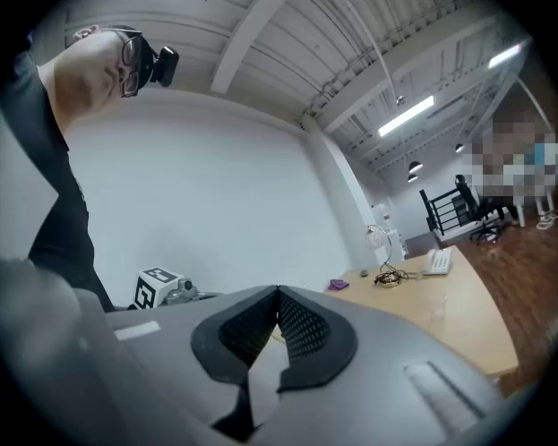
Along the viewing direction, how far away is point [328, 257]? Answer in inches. 47.0
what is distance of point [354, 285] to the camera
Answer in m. 0.895
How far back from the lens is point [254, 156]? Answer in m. 1.108
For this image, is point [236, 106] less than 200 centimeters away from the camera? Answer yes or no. yes
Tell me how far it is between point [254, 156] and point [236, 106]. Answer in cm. 65.5
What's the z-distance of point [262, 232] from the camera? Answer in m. 0.898
